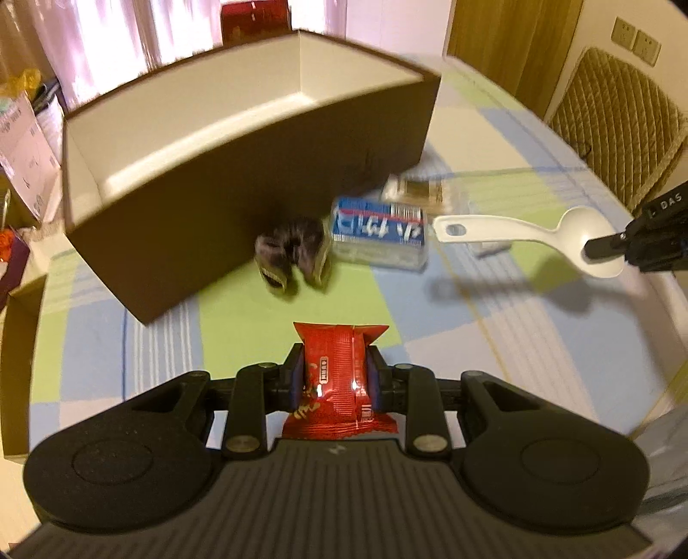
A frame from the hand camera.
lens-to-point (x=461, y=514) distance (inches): 1.5
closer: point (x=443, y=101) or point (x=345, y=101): point (x=345, y=101)
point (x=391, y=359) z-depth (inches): 8.9
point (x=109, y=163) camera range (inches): 12.6
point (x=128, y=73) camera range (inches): 39.7
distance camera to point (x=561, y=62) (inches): 27.1
